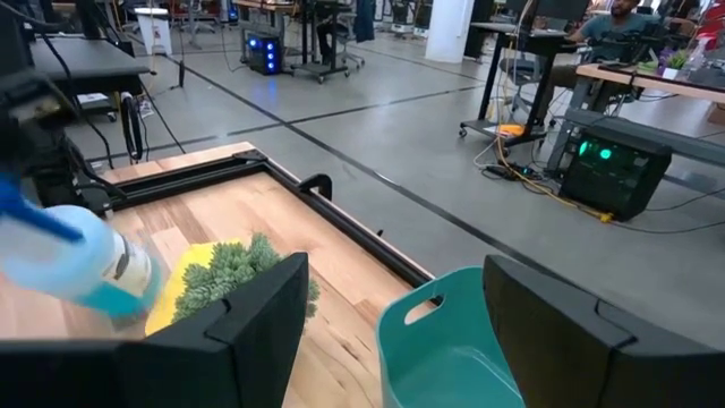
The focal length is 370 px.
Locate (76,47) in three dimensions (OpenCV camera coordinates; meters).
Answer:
(-0.903, -0.500, 1.155)

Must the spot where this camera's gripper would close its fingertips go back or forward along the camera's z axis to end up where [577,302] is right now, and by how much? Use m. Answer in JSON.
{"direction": "back", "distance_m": 0.036}

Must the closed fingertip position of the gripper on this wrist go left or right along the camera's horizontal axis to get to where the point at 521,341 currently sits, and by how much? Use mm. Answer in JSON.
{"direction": "right", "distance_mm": 26}

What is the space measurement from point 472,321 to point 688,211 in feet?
10.192

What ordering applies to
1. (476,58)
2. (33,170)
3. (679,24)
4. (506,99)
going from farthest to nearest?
1. (476,58)
2. (506,99)
3. (679,24)
4. (33,170)

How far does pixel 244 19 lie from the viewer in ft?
18.845

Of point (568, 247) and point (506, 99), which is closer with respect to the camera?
point (568, 247)

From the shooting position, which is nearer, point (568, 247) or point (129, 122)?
point (129, 122)

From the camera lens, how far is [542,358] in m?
0.077

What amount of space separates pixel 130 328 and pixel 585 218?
269.4 cm

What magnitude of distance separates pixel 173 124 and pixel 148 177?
2.995 m

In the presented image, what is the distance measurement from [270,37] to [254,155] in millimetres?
4742

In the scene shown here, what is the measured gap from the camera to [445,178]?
2824 millimetres

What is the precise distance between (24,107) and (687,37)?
3242 mm

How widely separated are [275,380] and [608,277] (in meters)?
2.336

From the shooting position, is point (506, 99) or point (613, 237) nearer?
point (613, 237)

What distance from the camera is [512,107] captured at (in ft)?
11.696

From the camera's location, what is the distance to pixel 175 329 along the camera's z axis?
0.064 metres

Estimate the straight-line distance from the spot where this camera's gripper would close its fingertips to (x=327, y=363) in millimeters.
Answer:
374

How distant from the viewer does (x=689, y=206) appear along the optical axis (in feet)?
8.789

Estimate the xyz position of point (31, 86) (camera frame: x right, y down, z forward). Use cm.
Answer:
(-26.9, -9.6, 29.7)

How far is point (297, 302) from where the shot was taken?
0.094m

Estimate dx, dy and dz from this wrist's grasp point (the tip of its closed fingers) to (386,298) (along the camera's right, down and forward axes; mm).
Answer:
(25, 117, 428)

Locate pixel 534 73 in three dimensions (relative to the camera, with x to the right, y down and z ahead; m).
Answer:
(1.523, -1.175, 3.260)

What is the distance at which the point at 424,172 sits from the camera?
9.426ft

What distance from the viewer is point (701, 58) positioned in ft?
6.968

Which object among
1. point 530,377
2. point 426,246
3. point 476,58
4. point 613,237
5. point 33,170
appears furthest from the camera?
point 476,58
